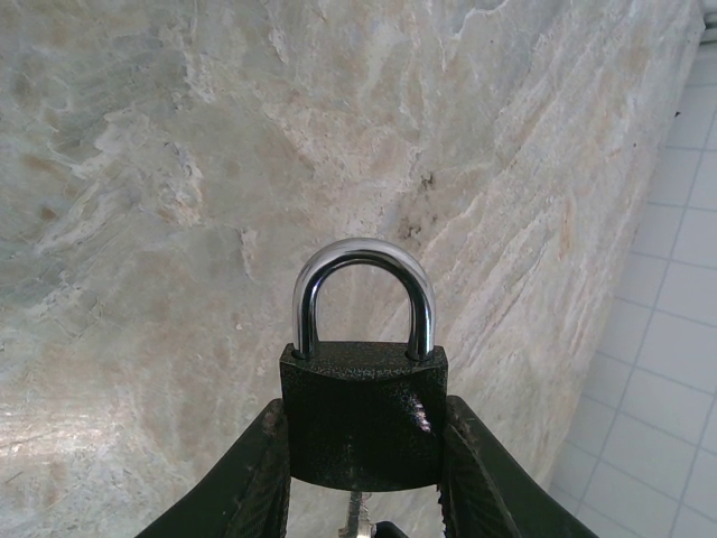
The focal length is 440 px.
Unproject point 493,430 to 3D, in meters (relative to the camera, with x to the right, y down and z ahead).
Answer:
(0.129, 0.151, 0.414)

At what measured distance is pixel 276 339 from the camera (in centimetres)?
23.0

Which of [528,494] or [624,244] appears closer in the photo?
[528,494]

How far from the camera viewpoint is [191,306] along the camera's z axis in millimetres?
196

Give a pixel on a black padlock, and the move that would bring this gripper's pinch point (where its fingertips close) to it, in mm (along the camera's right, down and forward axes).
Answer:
(364, 415), offset (0, -4, -9)

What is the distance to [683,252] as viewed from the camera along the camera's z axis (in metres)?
0.56

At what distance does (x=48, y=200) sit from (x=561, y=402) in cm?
52.7

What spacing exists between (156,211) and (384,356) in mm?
129

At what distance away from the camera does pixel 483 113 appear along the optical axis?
0.959 feet

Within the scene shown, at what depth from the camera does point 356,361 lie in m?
0.09

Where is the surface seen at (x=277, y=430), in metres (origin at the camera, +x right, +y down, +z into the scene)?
(-0.015, 0.029, 0.079)

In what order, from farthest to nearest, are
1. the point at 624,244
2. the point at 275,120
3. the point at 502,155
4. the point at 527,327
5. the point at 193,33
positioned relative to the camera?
the point at 624,244 > the point at 527,327 > the point at 502,155 > the point at 275,120 > the point at 193,33

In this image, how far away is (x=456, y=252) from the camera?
1.017ft

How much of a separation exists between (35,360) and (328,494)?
0.642 feet

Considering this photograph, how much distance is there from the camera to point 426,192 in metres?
0.28

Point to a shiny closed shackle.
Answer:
(364, 263)

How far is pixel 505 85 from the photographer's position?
0.987ft

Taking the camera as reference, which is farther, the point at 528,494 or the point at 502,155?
the point at 502,155

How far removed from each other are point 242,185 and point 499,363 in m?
0.29
